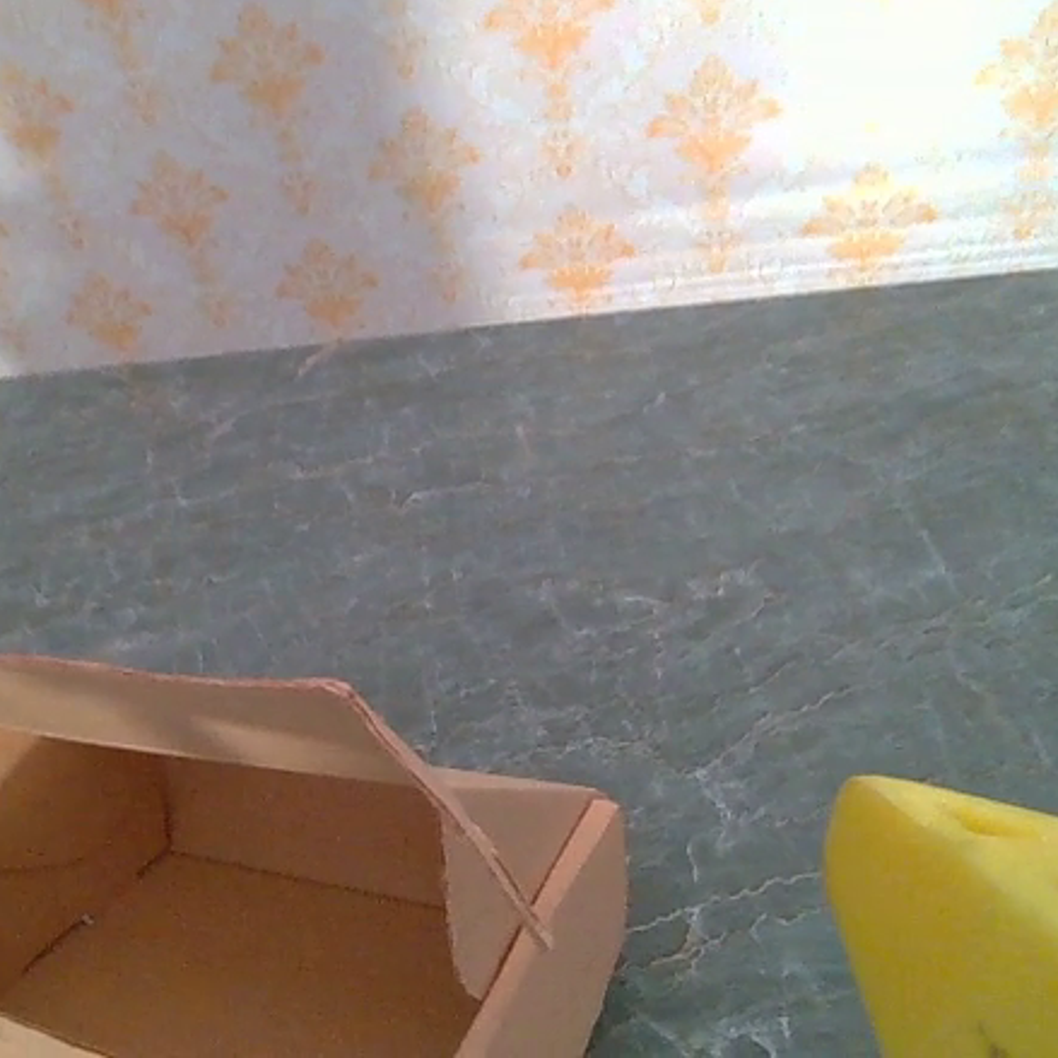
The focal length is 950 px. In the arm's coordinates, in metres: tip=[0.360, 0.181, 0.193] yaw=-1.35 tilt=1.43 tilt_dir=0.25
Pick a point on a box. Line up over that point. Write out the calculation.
Box: pixel (287, 830)
Where the gripper would land: below the picture
Gap right in the picture ≈ -0.067 m
Gap up in the picture ≈ 0.111 m
Picture right, in the arm's axes = (cos(yaw), sin(yaw)) = (cos(-1.35), sin(-1.35)) = (0.219, -0.976)
Picture up, in the arm's axes = (-sin(yaw), cos(yaw)) = (0.976, 0.219)
Move = gap right × picture right + gap up × picture up = -0.067 × (0.219, -0.976) + 0.111 × (0.976, 0.219) = (0.094, 0.090) m
Target = tip + move = (0.360, 0.181) + (0.094, 0.090) = (0.454, 0.271) m
Length of the move = √(0.094² + 0.090²) = 0.130 m
Already lined up (within 0.02 m)? 0.130 ≥ 0.02, so no
